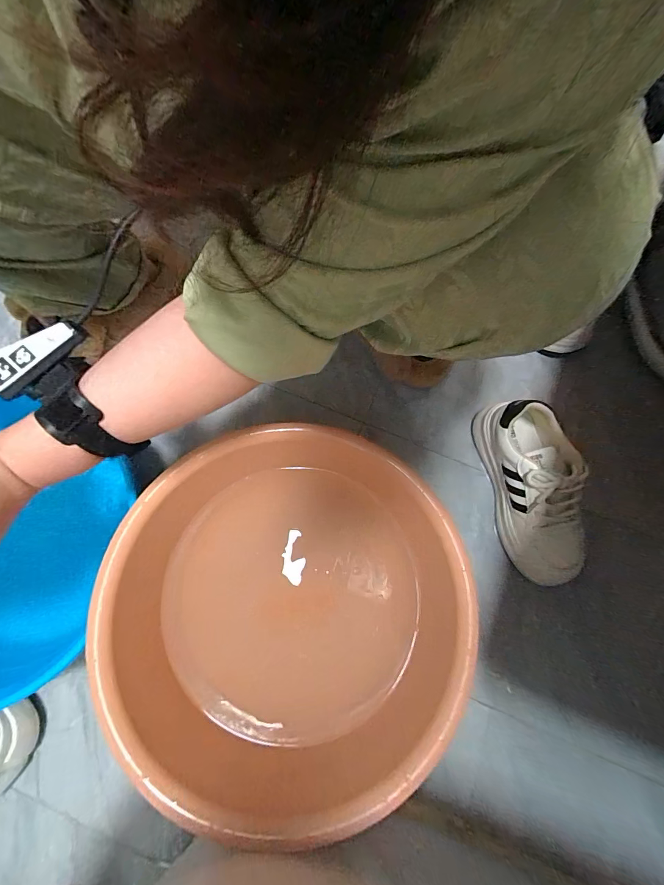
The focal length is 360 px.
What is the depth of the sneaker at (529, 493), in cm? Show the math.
Edge pixels: (516, 400), (563, 584)
Actual span across the line of sight ~ 25.8 cm
Apparent span = sqrt((563 - 516)**2 + (584 - 400)**2) = 190 px
Depth = focal length * actual span / apparent span = 360 * 25.8 / 190 = 48.9 cm
